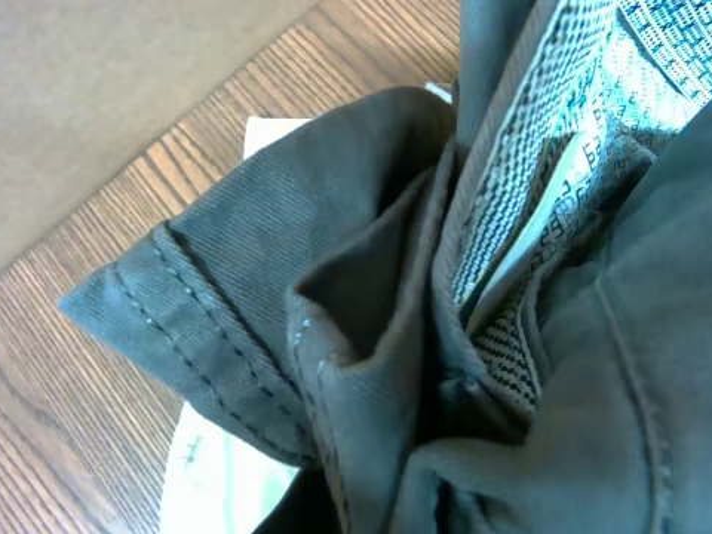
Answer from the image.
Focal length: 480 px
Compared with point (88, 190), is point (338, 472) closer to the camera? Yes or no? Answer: Yes.
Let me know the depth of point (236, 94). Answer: 29.5 cm.
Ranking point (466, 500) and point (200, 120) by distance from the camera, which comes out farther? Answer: Point (200, 120).
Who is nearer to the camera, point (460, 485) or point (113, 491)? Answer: Point (460, 485).
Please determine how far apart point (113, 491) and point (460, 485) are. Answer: 27.2 cm.
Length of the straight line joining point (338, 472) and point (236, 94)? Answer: 27.2 cm.
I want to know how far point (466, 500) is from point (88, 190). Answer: 30.2 cm.
